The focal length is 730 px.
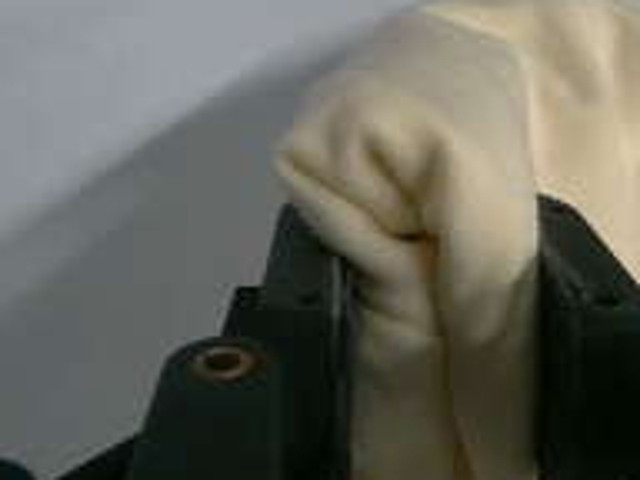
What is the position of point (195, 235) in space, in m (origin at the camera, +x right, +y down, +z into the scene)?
(-0.025, -0.001, 0.148)

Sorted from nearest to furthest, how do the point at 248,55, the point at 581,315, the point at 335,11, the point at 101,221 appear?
1. the point at 581,315
2. the point at 101,221
3. the point at 248,55
4. the point at 335,11

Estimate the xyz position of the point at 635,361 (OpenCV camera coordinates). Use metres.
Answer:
(0.033, 0.013, 0.075)

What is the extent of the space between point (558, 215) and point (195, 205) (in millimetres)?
80

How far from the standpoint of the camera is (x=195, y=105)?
164 millimetres

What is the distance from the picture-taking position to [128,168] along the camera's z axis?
148 mm

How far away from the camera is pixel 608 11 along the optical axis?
0.152 m

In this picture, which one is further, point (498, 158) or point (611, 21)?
point (611, 21)

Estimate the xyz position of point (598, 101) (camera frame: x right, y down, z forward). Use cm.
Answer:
(5.6, -2.8, 14.2)

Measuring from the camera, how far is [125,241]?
14.0 centimetres

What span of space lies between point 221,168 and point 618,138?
84mm

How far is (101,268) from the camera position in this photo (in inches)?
5.31

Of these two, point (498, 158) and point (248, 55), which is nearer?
point (498, 158)

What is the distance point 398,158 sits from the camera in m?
0.087

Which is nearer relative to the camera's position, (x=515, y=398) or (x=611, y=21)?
(x=515, y=398)

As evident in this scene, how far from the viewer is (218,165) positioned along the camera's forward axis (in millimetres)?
159

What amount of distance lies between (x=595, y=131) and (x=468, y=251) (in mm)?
73

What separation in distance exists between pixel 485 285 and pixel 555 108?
69 millimetres

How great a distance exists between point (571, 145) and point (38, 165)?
103 millimetres

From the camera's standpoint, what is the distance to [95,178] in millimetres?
143

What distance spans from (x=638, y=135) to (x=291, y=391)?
0.369 feet

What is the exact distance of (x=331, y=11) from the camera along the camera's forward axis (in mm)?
205

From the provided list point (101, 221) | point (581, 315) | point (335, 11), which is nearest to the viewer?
point (581, 315)
